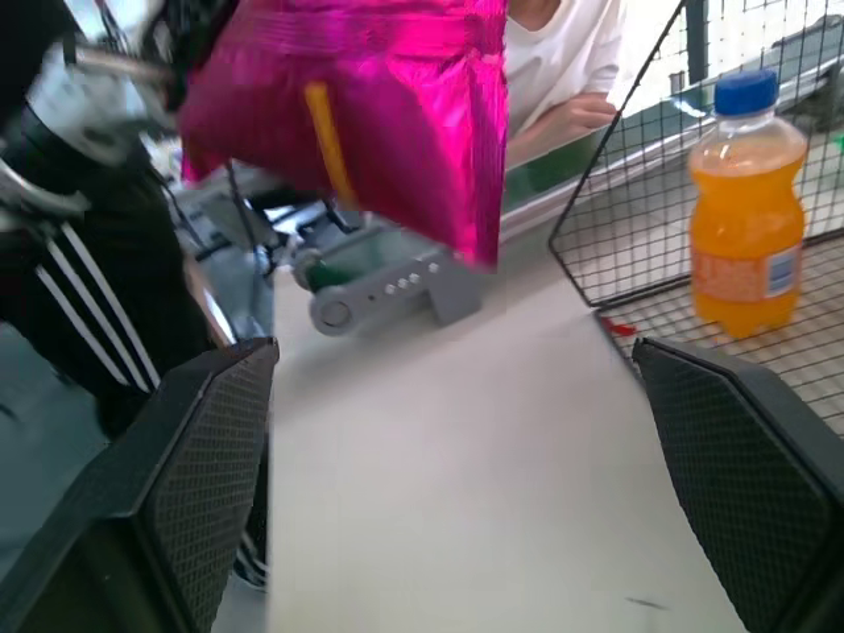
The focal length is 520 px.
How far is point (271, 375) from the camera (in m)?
0.09
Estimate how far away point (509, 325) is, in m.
0.42
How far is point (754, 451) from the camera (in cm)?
6.7
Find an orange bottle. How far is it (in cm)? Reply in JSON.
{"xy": [748, 223], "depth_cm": 28.8}
